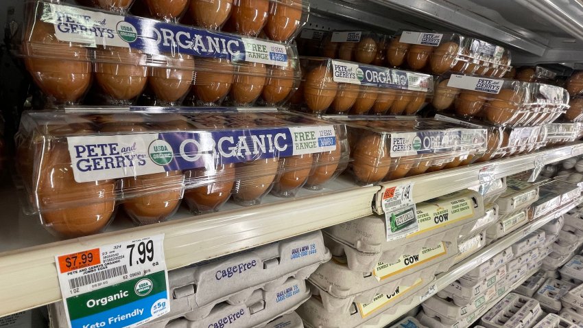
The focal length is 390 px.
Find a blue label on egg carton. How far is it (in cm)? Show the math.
Position in the image: (188, 150)
Edge pixels: (71, 160), (335, 138)
Size in pixels = sqrt((335 - 71)^2 + (160 - 138)^2) = 265 px
True size: about 20.8 cm
Distance = focal length * true size / size in pixels = 390 * 20.8 / 265 = 30.6 cm
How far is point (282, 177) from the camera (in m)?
0.396
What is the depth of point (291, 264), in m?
0.457
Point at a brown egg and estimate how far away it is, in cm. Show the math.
Position in the image: (72, 197)
Edge pixels: (43, 156), (97, 232)
Size in pixels = sqrt((97 - 43)^2 + (232 - 156)^2) = 93 px
True size: about 6.4 cm
Distance = focal length * true size / size in pixels = 390 * 6.4 / 93 = 26.8 cm
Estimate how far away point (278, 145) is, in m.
0.371
